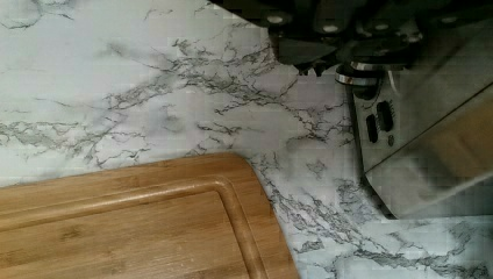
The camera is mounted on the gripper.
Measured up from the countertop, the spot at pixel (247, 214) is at 0.7 inches.
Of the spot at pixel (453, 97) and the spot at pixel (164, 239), the spot at pixel (164, 239) is lower.
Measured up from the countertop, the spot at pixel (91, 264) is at 0.8 inches.
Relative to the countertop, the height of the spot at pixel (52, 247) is 0.8 inches.
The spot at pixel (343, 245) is 0.0 inches above the countertop.
